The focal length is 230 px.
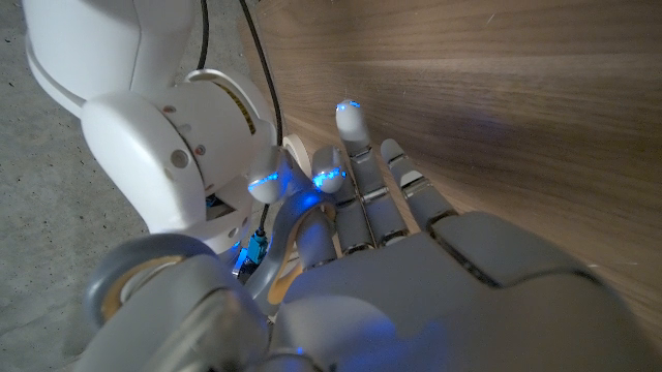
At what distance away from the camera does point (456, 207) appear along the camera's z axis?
0.746 feet

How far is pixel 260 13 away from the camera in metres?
0.481

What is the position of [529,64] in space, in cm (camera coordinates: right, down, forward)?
(12.4, -7.1, 14.0)

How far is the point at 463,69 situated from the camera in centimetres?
17.4

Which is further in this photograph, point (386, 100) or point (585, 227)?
point (386, 100)

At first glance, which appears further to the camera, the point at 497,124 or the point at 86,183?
the point at 86,183

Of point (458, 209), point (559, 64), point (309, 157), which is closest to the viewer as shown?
point (559, 64)

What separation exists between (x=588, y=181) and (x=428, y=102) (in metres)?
0.119

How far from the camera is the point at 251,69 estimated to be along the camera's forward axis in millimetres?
698

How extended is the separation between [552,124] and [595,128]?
0.71 inches

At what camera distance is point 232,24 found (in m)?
0.669

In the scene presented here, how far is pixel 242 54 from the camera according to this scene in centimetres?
70.4

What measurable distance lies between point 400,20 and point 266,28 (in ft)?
1.229

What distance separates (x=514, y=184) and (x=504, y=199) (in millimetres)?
16

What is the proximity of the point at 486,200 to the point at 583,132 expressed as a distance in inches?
3.05

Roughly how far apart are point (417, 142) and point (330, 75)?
0.170 meters

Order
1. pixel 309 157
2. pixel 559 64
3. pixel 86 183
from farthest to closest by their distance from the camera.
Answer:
pixel 86 183 → pixel 309 157 → pixel 559 64

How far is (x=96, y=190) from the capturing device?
65.3 centimetres

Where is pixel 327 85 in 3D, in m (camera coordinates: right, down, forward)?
(0.002, -0.150, 0.352)

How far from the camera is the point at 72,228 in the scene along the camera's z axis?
0.657m

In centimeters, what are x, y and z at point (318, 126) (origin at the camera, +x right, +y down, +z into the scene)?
(-1.6, -11.5, 44.1)

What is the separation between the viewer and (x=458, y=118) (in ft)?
0.627

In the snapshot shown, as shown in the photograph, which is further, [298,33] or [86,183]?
[86,183]
